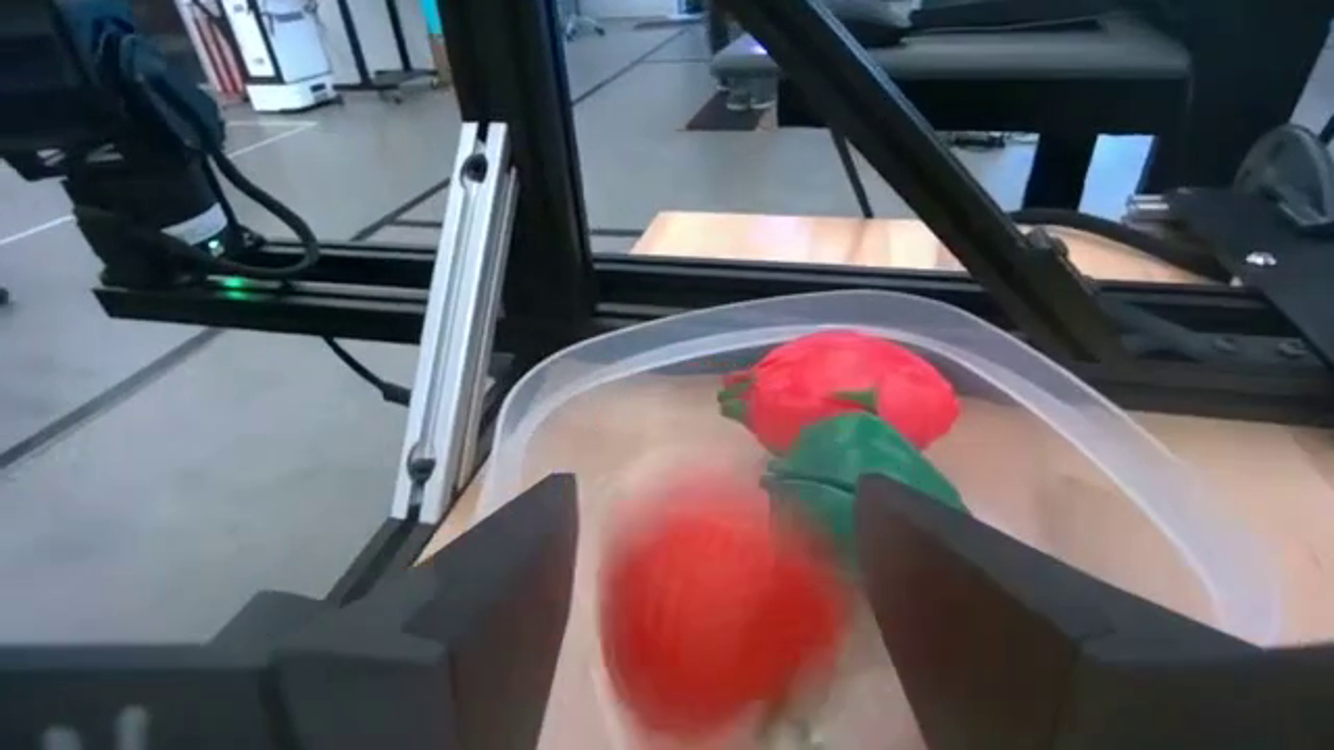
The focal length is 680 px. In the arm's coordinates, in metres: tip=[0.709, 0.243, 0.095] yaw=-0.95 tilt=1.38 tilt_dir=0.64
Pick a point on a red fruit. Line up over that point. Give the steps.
Red fruit: pixel (724, 603)
Spot straight below the gripper: (733, 674)
Offset right in the image ≈ -0.001 m
Offset up in the image ≈ 0.009 m
Image right, in the arm's axes = (cos(yaw), sin(yaw)) = (cos(-0.95), sin(-0.95)) = (0.582, -0.813)
Image up, in the arm's axes = (-sin(yaw), cos(yaw)) = (0.813, 0.582)
Move = offset right × image right + offset up × image up = -0.001 × (0.582, -0.813) + 0.009 × (0.813, 0.582) = (0.007, 0.006) m
Goal = tip + move = (0.709, 0.243) + (0.007, 0.006) = (0.716, 0.249) m
Length of the move = √(0.007² + 0.006²) = 0.009 m
Lined up to begin with (within 0.02 m)? 0.009 < 0.02, so yes
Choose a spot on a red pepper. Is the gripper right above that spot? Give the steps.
Red pepper: pixel (836, 373)
Spot straight below the gripper: (733, 674)
Offset right in the image ≈ 0.040 m
Offset up in the image ≈ 0.094 m
Image right, in the arm's axes = (cos(yaw), sin(yaw)) = (cos(-0.95), sin(-0.95)) = (0.582, -0.813)
Image up, in the arm's axes = (-sin(yaw), cos(yaw)) = (0.813, 0.582)
Move = offset right × image right + offset up × image up = 0.040 × (0.582, -0.813) + 0.094 × (0.813, 0.582) = (0.100, 0.022) m
Goal = tip + move = (0.709, 0.243) + (0.100, 0.022) = (0.809, 0.265) m
Length of the move = √(0.100² + 0.022²) = 0.102 m
Lined up (within 0.02 m)? 0.102 ≥ 0.02, so no
